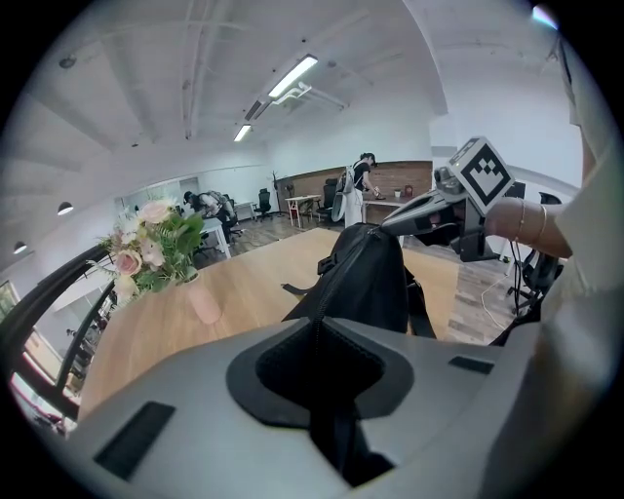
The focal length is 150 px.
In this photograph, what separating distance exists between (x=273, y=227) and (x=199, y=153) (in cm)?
363.1

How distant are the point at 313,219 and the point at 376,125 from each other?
266.4 centimetres

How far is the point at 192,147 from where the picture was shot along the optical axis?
3.413 metres

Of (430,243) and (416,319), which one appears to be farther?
(416,319)

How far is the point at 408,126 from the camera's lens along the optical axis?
1.834 meters

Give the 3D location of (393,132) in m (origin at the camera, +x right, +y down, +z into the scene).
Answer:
(1.473, -2.124, 2.064)

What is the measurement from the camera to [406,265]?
0.452 m

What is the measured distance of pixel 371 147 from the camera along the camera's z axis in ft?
8.137

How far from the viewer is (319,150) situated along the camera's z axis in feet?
10.945

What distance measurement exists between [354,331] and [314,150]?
167.42 inches

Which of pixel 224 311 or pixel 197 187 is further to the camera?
pixel 197 187

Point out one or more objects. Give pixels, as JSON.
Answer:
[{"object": "zipper", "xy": [340, 274]}]

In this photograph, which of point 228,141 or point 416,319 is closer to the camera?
point 416,319

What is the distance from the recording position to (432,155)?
169.5 cm

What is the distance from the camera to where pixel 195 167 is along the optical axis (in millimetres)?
3699

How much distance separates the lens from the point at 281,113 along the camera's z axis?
2.990 metres

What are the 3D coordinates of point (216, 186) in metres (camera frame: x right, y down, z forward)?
(-3.215, -2.091, 4.249)

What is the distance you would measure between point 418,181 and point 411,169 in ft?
0.848
